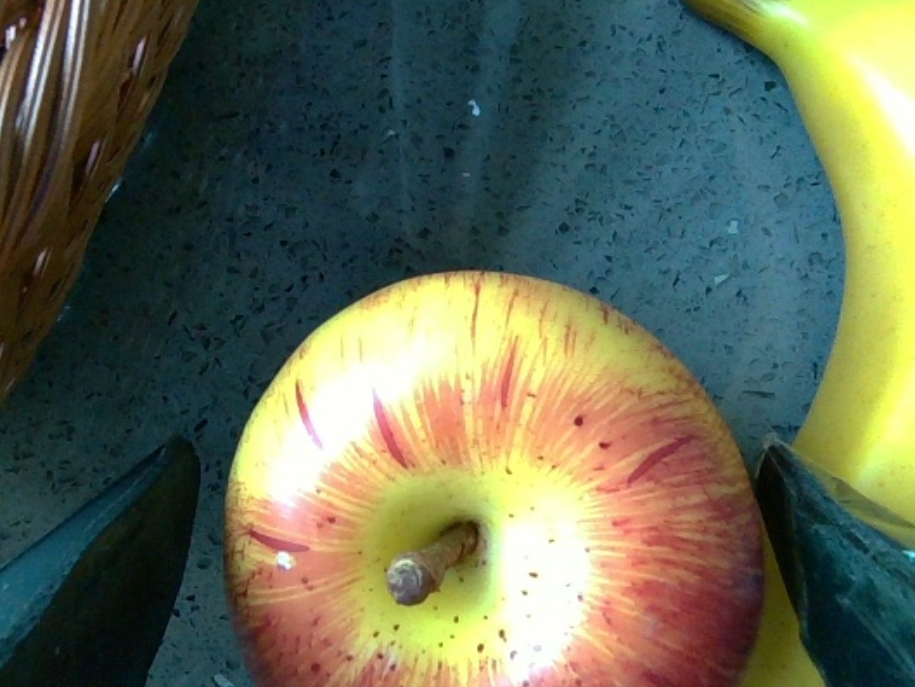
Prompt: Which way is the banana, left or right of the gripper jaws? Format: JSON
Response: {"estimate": "right"}

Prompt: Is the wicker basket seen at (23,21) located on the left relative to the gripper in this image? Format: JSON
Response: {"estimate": true}

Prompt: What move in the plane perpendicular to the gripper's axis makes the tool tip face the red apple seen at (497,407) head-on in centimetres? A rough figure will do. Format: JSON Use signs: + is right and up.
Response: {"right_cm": 0, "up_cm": 2}

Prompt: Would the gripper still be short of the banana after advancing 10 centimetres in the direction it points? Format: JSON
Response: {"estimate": false}

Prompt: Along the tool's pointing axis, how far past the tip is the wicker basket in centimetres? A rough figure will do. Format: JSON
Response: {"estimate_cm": 1}

